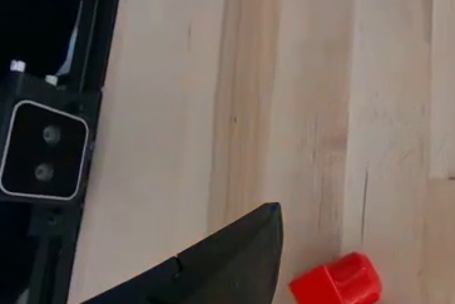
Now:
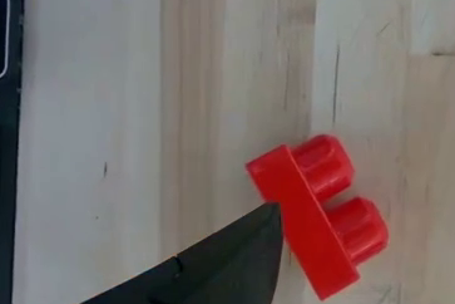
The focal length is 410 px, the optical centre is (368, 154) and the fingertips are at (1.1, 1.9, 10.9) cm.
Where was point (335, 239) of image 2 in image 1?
out of view
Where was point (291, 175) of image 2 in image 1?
[327, 291]
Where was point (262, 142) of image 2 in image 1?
[299, 258]
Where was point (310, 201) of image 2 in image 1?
out of view
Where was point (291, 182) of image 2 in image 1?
[327, 297]
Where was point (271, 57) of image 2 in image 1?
[307, 179]
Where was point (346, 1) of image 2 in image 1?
[373, 132]
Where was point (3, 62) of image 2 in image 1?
[75, 184]
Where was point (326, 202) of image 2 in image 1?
out of view
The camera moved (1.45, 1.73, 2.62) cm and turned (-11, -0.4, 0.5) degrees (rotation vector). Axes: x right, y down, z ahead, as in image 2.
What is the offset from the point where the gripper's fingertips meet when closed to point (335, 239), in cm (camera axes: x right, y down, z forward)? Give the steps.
In image 1: out of view, so can't triangulate
Depth by eye ~ 16.2 cm
Right of the camera = (x - centre x) * depth / focal length = (335 - 368) * 16.2 / 410 = -1.3 cm
Down from the camera = (y - centre y) * depth / focal length = (239 - 154) * 16.2 / 410 = 3.4 cm
Offset = (right, down, depth) - fingertips = (-1.3, 3.4, 16.2) - (1.1, 1.9, 10.9) = (-2.4, 1.5, 5.3) cm
Between the fingers? no
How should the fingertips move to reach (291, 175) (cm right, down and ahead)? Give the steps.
In image 1: (327, 291)
Lens distortion: small
Corrected for the turn = (327, 291) rotated by (11, 0.4, -0.5) degrees = (332, 208)
Parallax in x = 332 - 291 = 41 px
Pixels from centre = 332 - 368 = -36 px
Depth = (focal length * move right - pixels from centre * move ahead) / parallax = (410 * 1.45 - (-36) * 2.62) / 41 = (594.5 - (-94.32)) / 41 = 688.82 / 41 = 16.8 cm
Right of the camera = (x - centre x) * depth / focal length = (291 - 368) * 16.8 / 410 = -3.2 cm
Down from the camera = (y - centre y) * depth / focal length = (175 - 154) * 16.8 / 410 = 0.9 cm
Offset = (right, down, depth) - fingertips = (-3.2, 0.9, 16.8) - (1.1, 1.9, 10.9) = (-4.3, -1.0, 5.9) cm
Between the fingers? no
